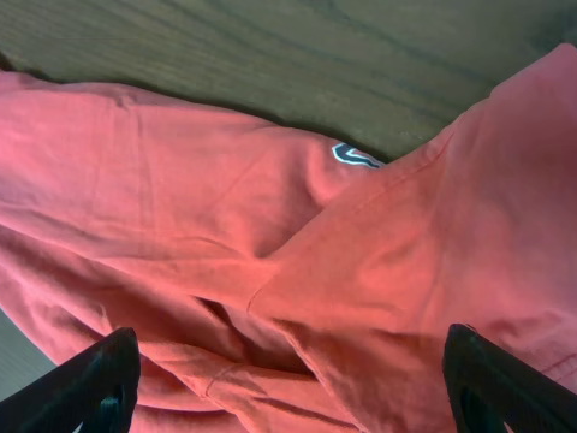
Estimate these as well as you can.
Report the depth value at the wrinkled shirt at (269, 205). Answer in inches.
Approximately 9.3 in.
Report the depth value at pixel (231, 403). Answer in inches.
Approximately 8.8 in.
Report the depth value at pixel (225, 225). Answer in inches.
Approximately 9.6 in.
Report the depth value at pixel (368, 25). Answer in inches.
Approximately 9.2 in.
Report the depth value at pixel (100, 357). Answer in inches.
Approximately 3.0 in.
